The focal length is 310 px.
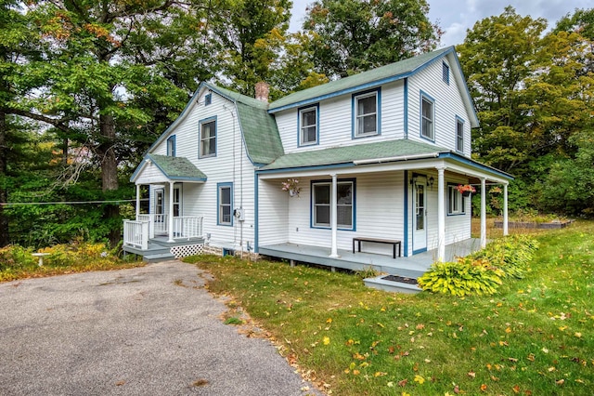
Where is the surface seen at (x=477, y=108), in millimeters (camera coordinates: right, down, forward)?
(14260, -7075, 24406)

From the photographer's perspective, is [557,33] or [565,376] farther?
[557,33]

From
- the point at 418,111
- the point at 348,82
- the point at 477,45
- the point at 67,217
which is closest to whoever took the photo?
the point at 418,111

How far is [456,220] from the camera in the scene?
38.1 ft

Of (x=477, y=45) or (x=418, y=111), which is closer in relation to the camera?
(x=418, y=111)

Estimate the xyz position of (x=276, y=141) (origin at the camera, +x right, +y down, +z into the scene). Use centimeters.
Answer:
(-81, -218, 1197)

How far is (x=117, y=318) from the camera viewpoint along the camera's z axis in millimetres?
5371

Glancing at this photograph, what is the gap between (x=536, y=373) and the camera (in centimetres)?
331

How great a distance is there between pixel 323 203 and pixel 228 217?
12.2 feet

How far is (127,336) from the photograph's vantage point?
4.62 m

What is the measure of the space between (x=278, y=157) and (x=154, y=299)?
21.7 feet

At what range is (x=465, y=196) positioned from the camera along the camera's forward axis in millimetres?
12375

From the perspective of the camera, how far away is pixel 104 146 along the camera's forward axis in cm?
1684

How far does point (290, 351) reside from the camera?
4.07m

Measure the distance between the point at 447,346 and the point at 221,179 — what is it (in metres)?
9.62

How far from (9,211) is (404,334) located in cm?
1661

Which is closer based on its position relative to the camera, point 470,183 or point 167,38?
point 470,183

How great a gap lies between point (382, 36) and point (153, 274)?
28080 millimetres

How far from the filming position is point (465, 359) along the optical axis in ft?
12.0

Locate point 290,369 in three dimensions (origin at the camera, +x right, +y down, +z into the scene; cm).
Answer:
(-8, 204, 368)

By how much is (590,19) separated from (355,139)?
2601 cm

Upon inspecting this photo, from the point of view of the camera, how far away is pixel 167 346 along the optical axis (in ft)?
14.1

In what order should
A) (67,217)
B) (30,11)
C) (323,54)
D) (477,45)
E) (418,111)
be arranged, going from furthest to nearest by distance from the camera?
1. (323,54)
2. (477,45)
3. (67,217)
4. (30,11)
5. (418,111)
